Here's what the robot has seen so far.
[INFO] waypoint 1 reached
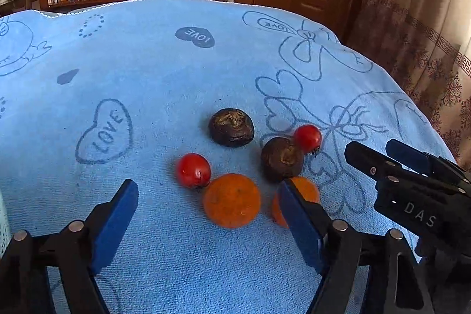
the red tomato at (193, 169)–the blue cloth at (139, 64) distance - 17.9 centimetres
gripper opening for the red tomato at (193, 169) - 2.7 centimetres
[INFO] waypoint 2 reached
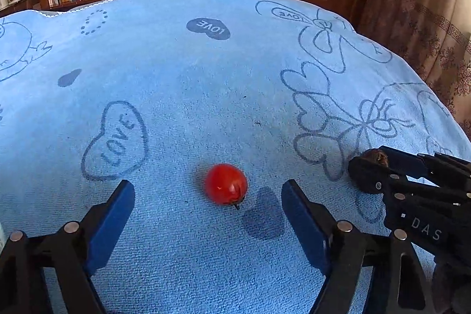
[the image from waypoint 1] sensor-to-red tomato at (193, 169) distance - 15.5 centimetres
